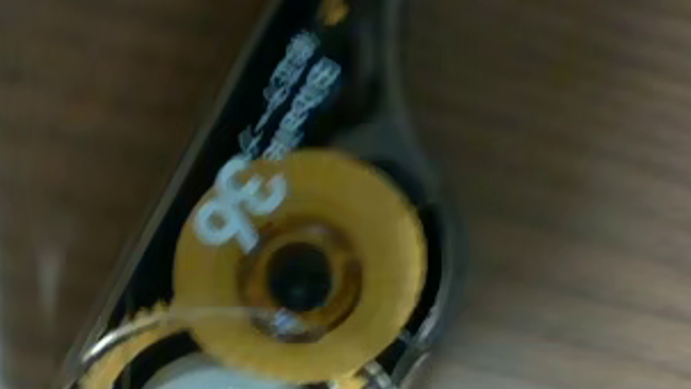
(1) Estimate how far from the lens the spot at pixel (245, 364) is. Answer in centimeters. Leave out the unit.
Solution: 8.5
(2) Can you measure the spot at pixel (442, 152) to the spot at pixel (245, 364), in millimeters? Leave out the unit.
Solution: 36
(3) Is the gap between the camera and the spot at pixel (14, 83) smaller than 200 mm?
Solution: yes
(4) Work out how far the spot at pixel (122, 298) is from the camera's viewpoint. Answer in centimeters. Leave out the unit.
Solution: 8.5
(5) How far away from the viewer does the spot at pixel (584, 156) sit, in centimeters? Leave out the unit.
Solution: 10.0
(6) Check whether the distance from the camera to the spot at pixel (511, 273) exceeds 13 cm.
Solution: no
